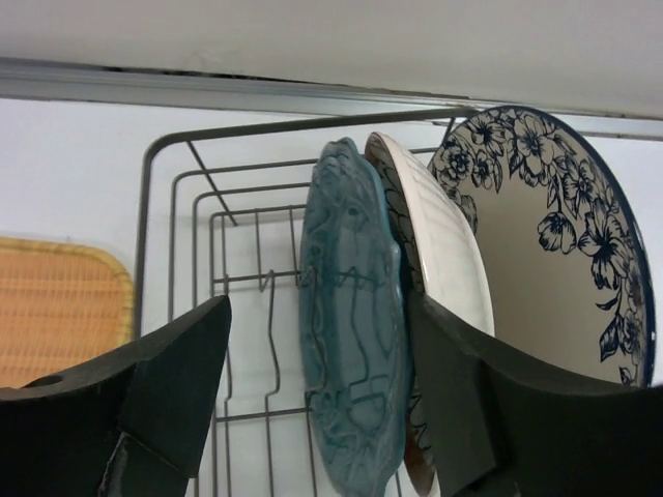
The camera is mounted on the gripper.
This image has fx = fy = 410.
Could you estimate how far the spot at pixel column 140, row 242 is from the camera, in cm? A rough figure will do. 26 cm.
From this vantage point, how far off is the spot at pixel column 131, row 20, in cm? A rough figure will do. About 38 cm from the camera.
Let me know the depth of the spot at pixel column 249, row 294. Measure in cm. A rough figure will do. Roughly 36 cm.
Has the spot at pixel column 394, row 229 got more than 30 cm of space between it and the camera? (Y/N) N
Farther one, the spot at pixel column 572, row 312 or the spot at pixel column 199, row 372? The spot at pixel column 572, row 312 is further away.
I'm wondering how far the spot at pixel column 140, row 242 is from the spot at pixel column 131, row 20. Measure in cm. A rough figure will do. Somewhere around 25 cm.
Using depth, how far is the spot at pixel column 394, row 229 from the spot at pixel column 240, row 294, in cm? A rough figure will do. About 22 cm apart.
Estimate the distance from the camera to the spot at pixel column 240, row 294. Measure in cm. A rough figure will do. Its depth is about 36 cm.
